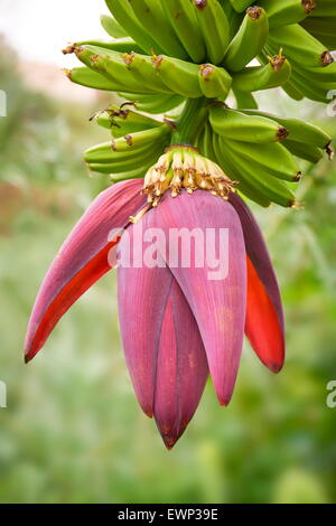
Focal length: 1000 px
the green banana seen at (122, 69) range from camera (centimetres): 96.2
